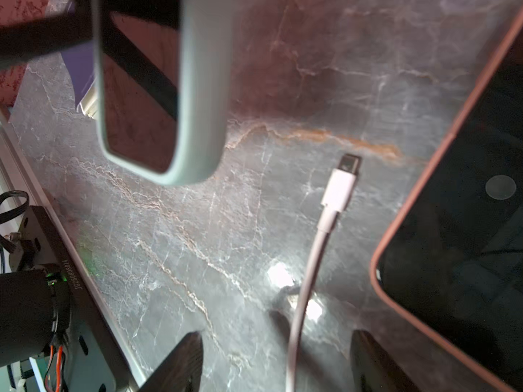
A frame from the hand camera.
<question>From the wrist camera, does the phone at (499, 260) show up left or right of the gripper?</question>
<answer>right</answer>
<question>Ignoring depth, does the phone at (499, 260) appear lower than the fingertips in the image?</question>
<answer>no</answer>
